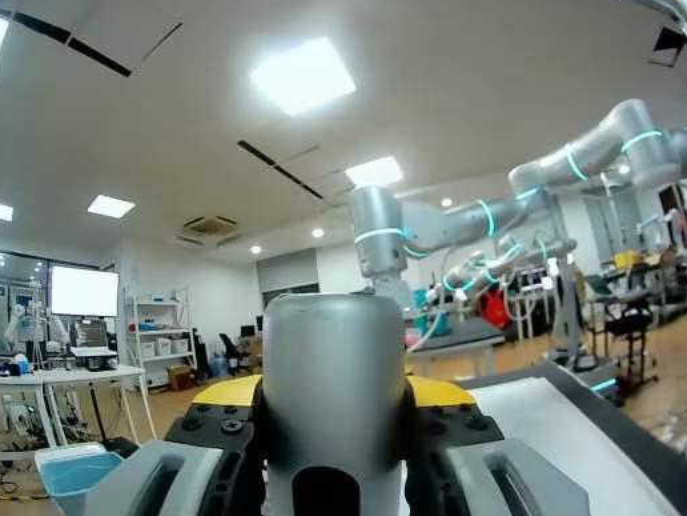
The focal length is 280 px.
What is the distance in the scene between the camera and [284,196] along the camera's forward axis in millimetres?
3616

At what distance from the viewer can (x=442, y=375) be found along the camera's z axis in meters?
2.945

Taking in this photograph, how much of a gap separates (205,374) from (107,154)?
13.128ft

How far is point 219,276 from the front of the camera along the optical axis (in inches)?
217.76

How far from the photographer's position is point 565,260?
1662 millimetres

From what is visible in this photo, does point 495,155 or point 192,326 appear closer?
point 495,155

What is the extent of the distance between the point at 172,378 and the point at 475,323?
4225 millimetres

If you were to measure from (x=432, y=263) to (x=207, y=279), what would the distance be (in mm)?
4440

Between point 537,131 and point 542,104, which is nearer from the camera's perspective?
point 542,104

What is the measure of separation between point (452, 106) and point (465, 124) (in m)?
0.387

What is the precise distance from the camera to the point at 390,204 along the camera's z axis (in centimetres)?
56.6

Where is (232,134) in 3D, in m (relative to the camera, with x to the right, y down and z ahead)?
(-0.993, -1.112, 2.215)

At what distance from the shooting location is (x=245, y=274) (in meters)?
6.182

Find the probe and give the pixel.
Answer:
(336, 370)

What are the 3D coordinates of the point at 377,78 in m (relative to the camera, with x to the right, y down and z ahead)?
(0.268, -1.395, 1.859)

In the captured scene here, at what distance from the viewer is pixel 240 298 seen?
592.0cm

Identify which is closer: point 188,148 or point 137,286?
point 188,148

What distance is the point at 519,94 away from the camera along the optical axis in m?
1.951
